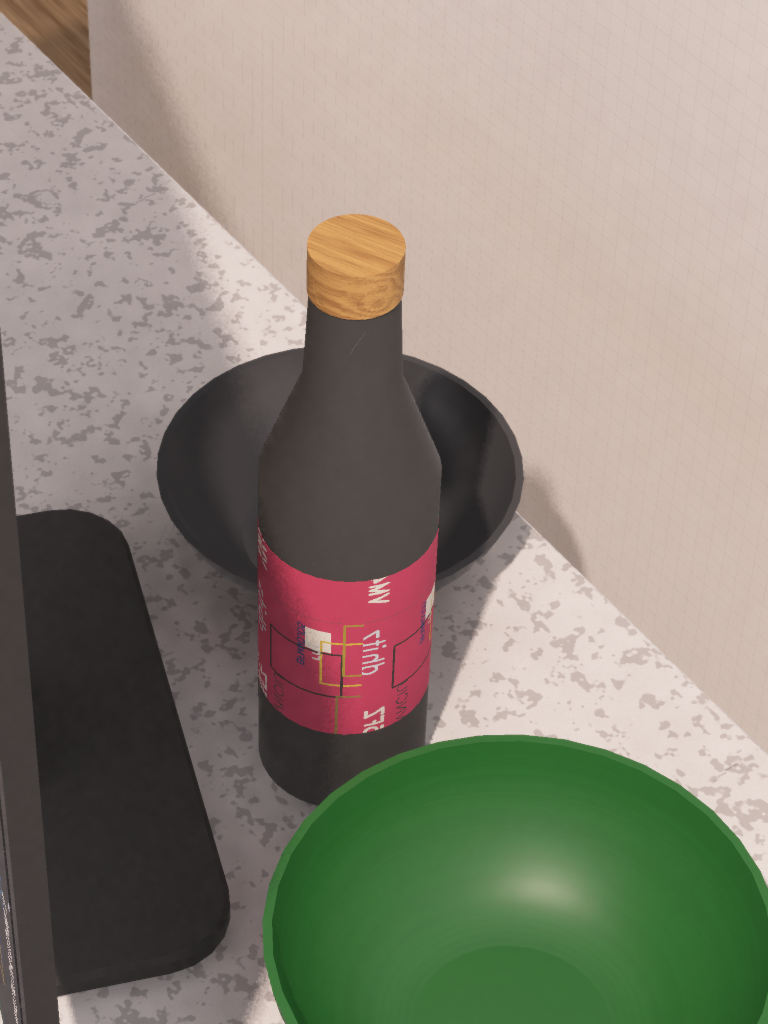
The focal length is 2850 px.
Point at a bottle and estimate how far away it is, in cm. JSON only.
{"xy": [346, 529], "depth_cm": 90.6}
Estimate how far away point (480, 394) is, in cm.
110.2
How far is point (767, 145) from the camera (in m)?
1.08
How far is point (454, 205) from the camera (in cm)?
129.1
